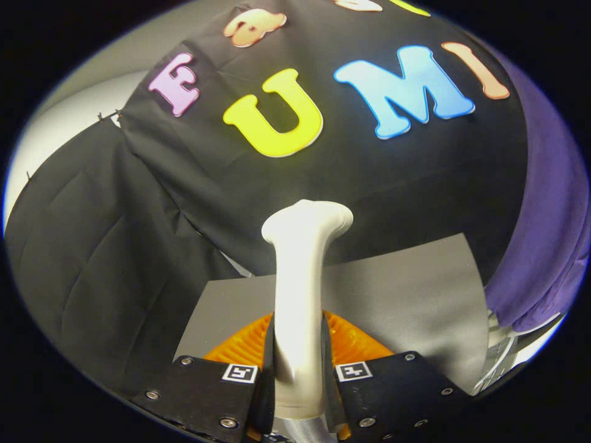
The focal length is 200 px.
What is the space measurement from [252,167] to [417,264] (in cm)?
71.1

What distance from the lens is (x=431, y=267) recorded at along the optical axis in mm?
201

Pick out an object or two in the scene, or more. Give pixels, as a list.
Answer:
- steamer (301, 289)

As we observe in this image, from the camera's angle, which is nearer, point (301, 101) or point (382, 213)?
point (301, 101)

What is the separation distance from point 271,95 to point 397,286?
73.7 cm

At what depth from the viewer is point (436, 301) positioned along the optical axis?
0.164m

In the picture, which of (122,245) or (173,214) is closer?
(122,245)

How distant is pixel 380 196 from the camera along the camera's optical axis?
0.677m

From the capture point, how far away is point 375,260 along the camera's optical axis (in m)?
0.265

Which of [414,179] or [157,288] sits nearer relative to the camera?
[414,179]

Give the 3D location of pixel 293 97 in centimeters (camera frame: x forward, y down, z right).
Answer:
(56.7, -48.7, -0.5)

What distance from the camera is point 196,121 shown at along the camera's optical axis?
663mm

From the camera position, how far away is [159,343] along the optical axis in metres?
0.610

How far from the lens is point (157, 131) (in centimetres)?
68.2

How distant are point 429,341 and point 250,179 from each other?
2.660 ft

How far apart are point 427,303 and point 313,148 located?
2.127 ft

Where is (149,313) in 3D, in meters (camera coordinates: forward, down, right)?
(0.648, 0.472, -0.668)

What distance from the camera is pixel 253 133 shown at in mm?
679
